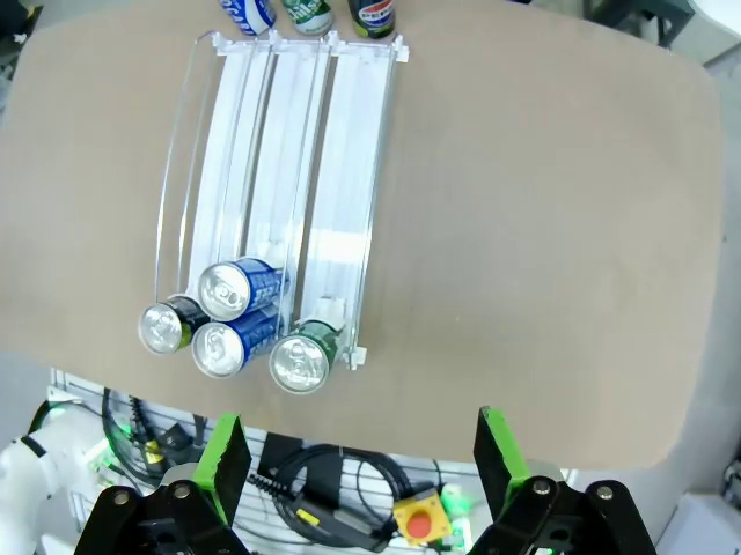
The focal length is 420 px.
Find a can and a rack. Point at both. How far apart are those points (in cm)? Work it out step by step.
Can: pixel (225, 347), depth ~ 35.4 cm
Rack: pixel (273, 155), depth ~ 46.9 cm
Offset across the image ~ 20.8 cm
Depth offset = 46.9 - 35.4 = 11.5 cm
Straight-line distance = sqrt(offset across the image**2 + depth offset**2) = sqrt(20.8**2 + 11.5**2) = 23.8 cm
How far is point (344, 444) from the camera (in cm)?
50.5
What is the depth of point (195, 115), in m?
0.477
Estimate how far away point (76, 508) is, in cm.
73.7
